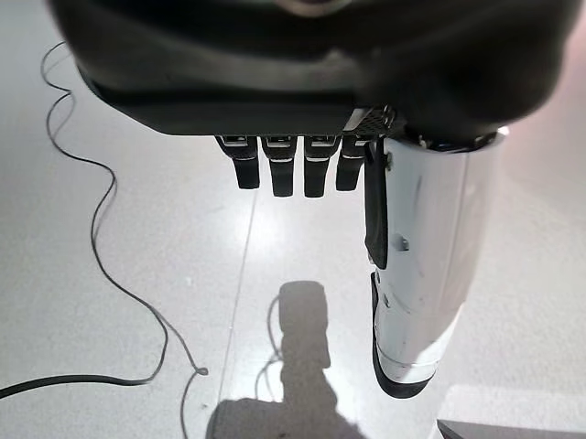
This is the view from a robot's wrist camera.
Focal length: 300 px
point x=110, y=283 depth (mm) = 529
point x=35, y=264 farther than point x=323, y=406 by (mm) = 103
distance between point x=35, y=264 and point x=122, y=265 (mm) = 160
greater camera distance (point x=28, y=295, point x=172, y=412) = point x=28, y=295
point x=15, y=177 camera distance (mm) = 640
